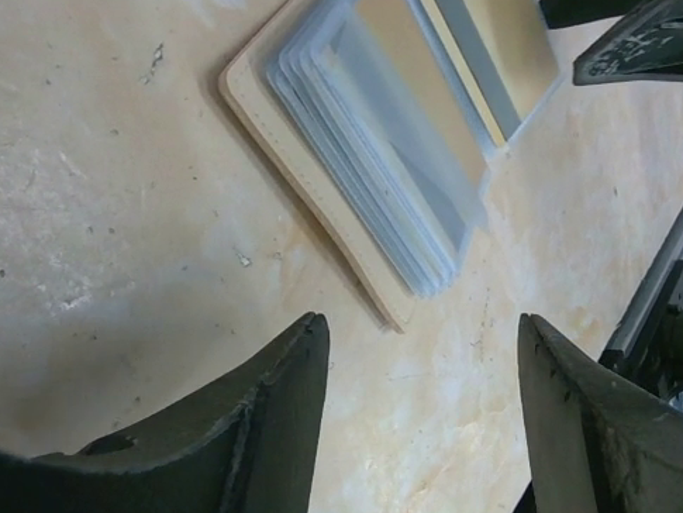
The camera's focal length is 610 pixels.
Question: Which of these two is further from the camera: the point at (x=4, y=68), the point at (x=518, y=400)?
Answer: point at (x=518, y=400)

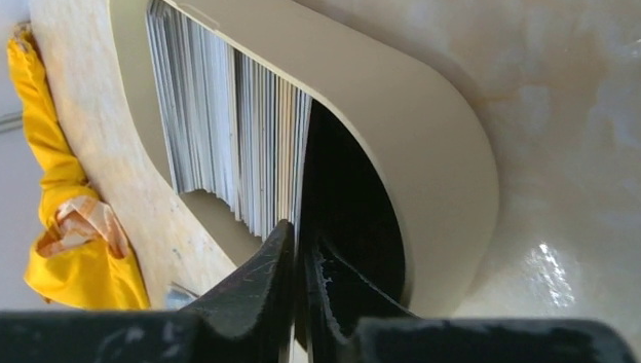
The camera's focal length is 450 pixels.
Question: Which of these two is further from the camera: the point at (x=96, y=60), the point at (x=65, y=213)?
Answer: point at (x=65, y=213)

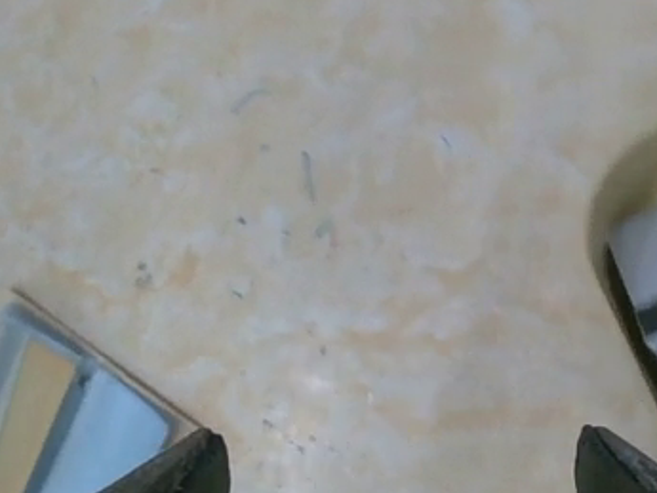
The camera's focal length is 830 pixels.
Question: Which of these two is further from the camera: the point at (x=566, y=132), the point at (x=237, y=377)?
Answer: point at (x=237, y=377)

